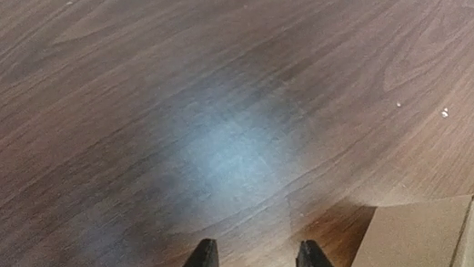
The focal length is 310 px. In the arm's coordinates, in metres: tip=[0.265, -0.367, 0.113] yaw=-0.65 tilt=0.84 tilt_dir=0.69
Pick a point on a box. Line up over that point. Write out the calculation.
Box: pixel (450, 250)
Going straight down, the gripper lands at: (218, 233)
Offset right in the picture ≈ 0.100 m
Offset up in the picture ≈ -0.012 m
Picture right, in the arm's axes = (cos(yaw), sin(yaw)) = (cos(-0.65), sin(-0.65)) = (0.796, -0.605)
Picture up, in the arm's axes = (-sin(yaw), cos(yaw)) = (0.605, 0.796)
Move = offset right × picture right + offset up × picture up = 0.100 × (0.796, -0.605) + (-0.012) × (0.605, 0.796) = (0.072, -0.070) m
New position = tip + move = (0.265, -0.367) + (0.072, -0.070) = (0.337, -0.437) m
Length of the move = √(0.072² + (-0.070)²) = 0.100 m
Lined up already (within 0.02 m)? 0.100 ≥ 0.02, so no
